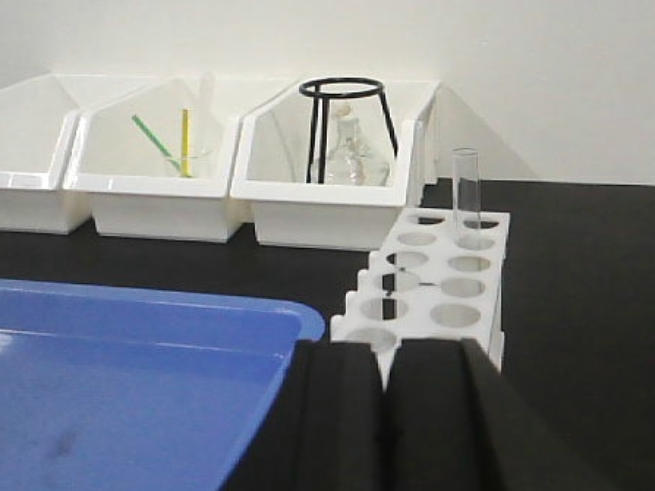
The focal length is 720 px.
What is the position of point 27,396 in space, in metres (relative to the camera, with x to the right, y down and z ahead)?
(-0.183, 0.092, 0.469)

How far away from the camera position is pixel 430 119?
2.462ft

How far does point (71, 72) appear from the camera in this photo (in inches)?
34.67

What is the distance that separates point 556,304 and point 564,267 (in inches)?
2.55

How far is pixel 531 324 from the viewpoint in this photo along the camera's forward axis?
0.512 metres

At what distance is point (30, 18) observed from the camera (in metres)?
0.865

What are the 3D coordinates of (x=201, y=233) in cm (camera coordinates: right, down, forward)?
(-11.5, -1.1, 67.4)

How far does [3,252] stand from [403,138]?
37.5 cm

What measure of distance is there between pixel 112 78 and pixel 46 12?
10.5cm

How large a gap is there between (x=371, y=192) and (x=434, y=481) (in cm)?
51.8

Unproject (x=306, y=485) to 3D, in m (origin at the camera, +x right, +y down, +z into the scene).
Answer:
(-0.002, 0.026, 0.080)

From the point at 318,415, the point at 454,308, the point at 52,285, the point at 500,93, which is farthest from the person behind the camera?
the point at 500,93

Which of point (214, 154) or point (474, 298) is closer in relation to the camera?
point (474, 298)

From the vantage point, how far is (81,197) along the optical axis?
71.1 centimetres

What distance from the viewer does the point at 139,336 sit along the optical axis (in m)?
0.512

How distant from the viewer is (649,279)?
22.20 inches

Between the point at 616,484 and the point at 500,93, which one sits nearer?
the point at 616,484

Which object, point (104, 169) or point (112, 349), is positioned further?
point (104, 169)

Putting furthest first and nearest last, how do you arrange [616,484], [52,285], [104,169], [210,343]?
[104,169], [52,285], [210,343], [616,484]

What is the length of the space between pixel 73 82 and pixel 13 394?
506mm

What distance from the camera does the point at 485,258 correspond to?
1.276ft

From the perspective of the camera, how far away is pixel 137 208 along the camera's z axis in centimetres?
67.6

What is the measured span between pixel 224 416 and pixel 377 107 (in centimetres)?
36.2
